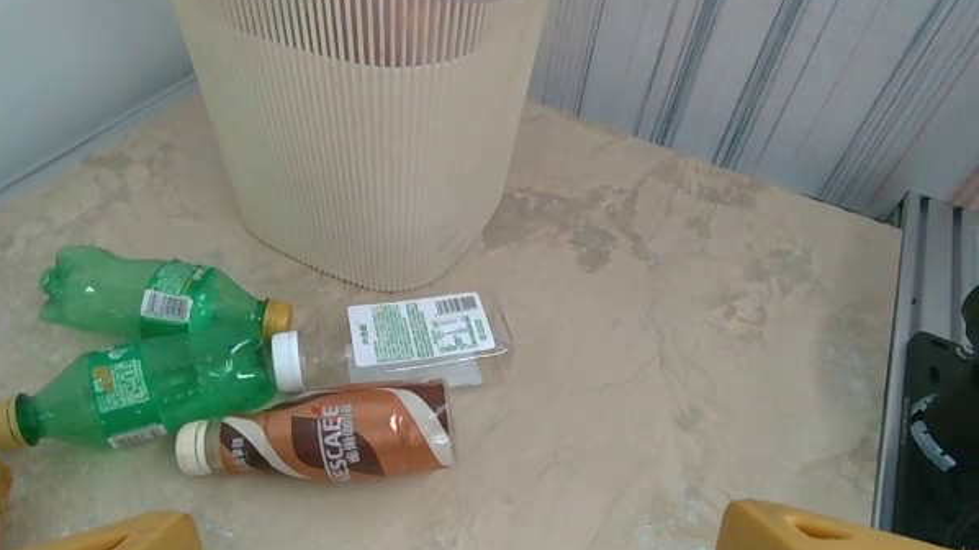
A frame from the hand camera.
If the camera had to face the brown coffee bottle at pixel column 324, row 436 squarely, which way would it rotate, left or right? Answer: Left.
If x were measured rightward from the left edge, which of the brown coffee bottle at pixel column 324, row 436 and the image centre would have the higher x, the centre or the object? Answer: The centre.
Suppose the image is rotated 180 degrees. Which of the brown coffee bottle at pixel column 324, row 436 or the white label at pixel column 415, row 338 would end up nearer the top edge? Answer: The brown coffee bottle.
